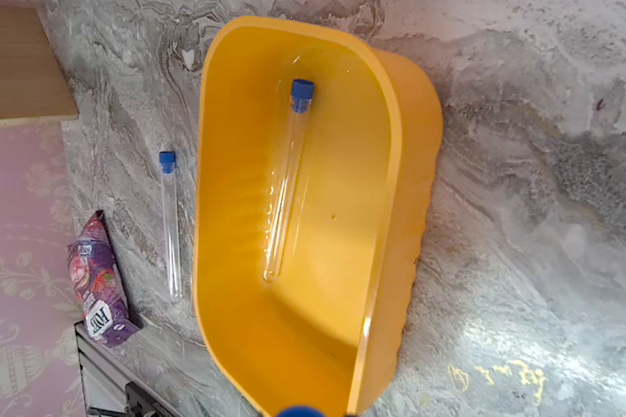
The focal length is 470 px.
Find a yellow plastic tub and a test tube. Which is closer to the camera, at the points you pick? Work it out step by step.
Yellow plastic tub: pixel (301, 336), depth ≈ 37.3 cm
Test tube: pixel (301, 90), depth ≈ 32.5 cm
Depths: 32.5 < 37.3
Answer: test tube
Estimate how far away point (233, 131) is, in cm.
34.2
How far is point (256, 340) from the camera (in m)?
0.374
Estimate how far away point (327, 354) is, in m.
0.357
